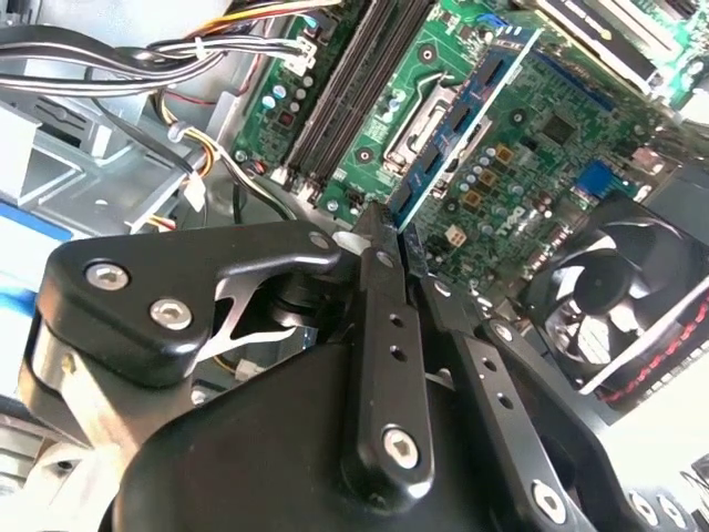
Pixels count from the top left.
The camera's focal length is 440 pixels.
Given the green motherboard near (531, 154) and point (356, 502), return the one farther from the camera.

the green motherboard near (531, 154)

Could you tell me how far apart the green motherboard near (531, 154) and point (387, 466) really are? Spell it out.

two hundred ninety-two millimetres

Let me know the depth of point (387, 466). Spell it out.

sixty-two millimetres

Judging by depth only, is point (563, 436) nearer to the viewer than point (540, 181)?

yes

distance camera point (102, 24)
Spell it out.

two hundred seventy-one millimetres

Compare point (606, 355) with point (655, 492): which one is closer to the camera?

point (655, 492)

